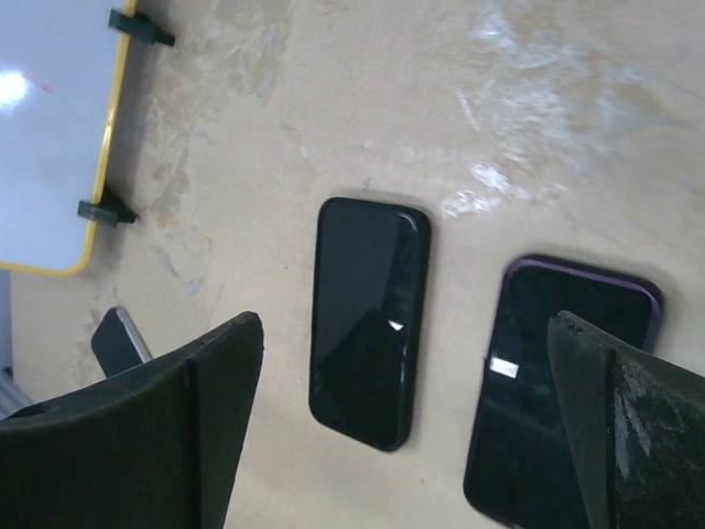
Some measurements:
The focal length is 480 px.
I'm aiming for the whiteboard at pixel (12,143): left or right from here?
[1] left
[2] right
[1]
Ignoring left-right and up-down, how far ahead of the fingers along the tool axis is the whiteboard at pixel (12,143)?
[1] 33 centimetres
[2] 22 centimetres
[2]
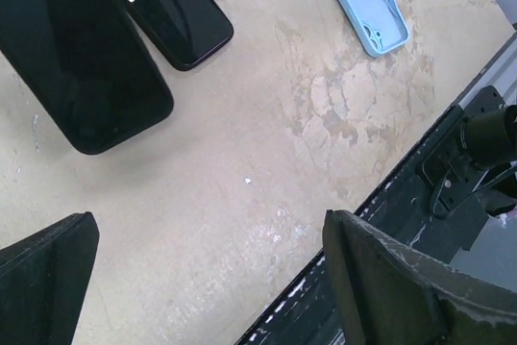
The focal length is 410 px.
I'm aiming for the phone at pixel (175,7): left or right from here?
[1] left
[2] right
[1]
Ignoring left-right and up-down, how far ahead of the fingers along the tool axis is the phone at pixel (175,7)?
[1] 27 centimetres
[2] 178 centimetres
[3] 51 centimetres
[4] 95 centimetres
[1]
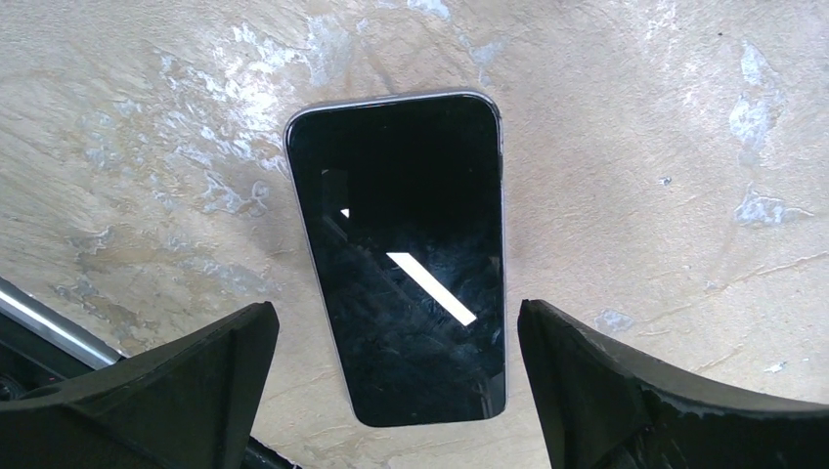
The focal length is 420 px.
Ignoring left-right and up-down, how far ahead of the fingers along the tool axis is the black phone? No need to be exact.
2 centimetres
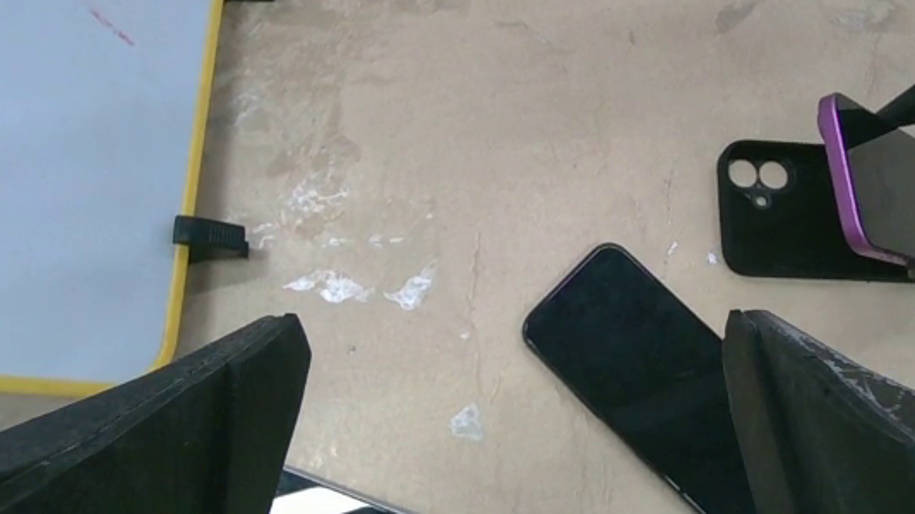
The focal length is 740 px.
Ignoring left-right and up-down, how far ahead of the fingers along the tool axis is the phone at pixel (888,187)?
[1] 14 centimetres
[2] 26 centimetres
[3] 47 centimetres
[1]
